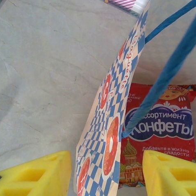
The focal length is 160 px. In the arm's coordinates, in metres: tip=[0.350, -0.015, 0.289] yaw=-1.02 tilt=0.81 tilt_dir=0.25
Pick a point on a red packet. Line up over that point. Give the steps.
Red packet: pixel (163, 130)
Where the gripper would land: (68, 152)
Error right in the picture ≈ 0.147 m
Error up in the picture ≈ 0.035 m
Picture right, in the arm's axes = (cos(yaw), sin(yaw)) = (cos(-1.02), sin(-1.02)) = (0.523, -0.852)
Picture up, in the arm's axes = (-sin(yaw), cos(yaw)) = (0.852, 0.523)
Move = error right × picture right + error up × picture up = 0.147 × (0.523, -0.852) + 0.035 × (0.852, 0.523) = (0.107, -0.107) m
New position = tip + move = (0.350, -0.015) + (0.107, -0.107) = (0.457, -0.122) m
Length of the move = √(0.107² + (-0.107)²) = 0.151 m
Already lined up (within 0.02 m)? 0.151 ≥ 0.02, so no
